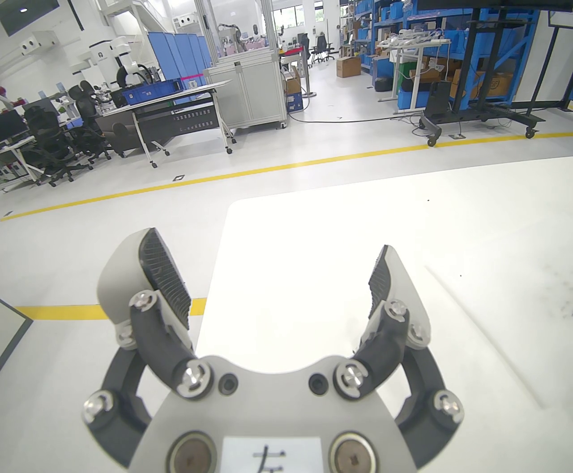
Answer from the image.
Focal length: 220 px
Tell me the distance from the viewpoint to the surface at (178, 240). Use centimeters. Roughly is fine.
The camera is 156 centimeters from the surface at (178, 240).
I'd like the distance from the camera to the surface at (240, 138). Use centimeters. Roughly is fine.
Approximately 290 centimeters.
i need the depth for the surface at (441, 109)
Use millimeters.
The depth is 2046 millimeters.
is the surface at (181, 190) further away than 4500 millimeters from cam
no
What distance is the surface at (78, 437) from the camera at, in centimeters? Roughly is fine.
Around 76 centimeters.
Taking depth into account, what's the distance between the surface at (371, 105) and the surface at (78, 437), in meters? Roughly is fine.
That's roughly 4.08 meters.
